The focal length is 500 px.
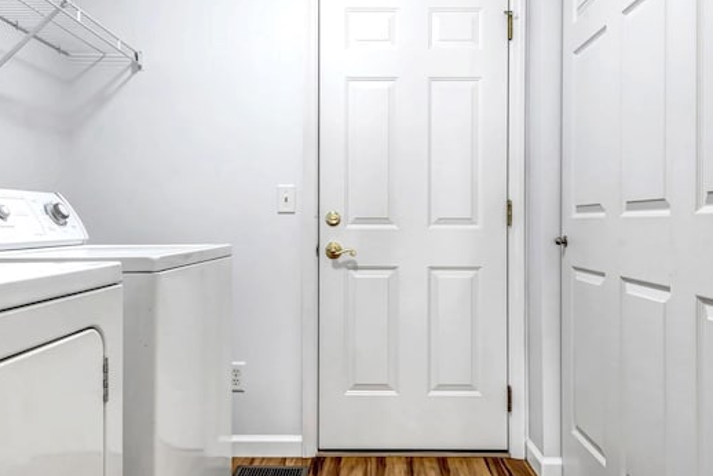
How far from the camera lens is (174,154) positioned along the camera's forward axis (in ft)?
6.84

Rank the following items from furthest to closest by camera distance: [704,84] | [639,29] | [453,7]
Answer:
[453,7], [639,29], [704,84]

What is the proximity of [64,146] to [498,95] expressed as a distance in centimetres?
181

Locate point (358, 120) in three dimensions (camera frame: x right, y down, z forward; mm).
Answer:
(9, -485, 2050)

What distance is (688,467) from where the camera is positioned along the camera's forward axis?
1.11 meters

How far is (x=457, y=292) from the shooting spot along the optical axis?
81.0 inches

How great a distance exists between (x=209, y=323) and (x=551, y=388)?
4.09 ft

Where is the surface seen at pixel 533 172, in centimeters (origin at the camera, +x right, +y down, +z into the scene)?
(70, -26, 196)

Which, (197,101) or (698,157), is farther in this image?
(197,101)

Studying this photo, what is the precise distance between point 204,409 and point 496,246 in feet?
4.12

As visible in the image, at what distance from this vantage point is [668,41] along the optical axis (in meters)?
1.17

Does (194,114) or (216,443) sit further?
(194,114)

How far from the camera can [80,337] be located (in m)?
0.80

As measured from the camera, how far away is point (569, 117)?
69.3 inches

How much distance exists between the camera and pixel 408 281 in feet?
6.75

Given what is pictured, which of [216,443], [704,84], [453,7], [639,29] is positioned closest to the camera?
[704,84]

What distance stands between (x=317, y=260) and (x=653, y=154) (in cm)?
127

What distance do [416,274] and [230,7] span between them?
134 cm

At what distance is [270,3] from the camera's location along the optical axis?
204 cm

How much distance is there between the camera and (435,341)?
2058 millimetres

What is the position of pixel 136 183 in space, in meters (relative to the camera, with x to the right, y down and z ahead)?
(-0.91, -0.23, 2.10)

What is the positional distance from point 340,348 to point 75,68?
161 centimetres

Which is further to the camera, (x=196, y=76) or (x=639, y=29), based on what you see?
(x=196, y=76)
